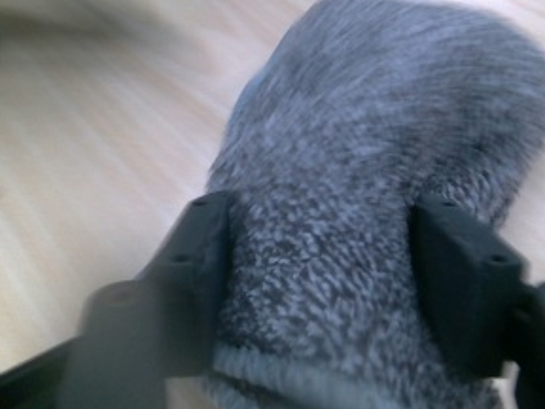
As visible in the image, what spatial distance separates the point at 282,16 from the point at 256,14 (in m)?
0.012

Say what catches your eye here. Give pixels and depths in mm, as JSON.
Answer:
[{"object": "sock", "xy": [385, 161], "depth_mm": 94}]

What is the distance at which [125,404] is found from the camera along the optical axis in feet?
0.153

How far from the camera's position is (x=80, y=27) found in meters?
0.179

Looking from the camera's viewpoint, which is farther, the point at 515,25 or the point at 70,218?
the point at 515,25

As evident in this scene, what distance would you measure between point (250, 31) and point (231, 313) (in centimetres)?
13.5

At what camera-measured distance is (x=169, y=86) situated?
16.2 centimetres

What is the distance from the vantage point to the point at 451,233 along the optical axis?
0.077 metres

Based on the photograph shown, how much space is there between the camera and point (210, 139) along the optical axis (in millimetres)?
149

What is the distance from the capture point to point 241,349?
7.8 centimetres

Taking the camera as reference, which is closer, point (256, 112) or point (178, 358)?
point (178, 358)

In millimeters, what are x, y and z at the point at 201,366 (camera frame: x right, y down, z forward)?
(-13, 30, 77)

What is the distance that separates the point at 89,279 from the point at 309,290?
0.252ft

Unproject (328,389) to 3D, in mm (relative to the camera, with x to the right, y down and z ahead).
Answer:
(10, 32, 71)

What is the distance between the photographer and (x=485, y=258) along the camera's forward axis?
69 mm

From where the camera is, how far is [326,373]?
0.072 m

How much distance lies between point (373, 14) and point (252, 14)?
0.067 meters
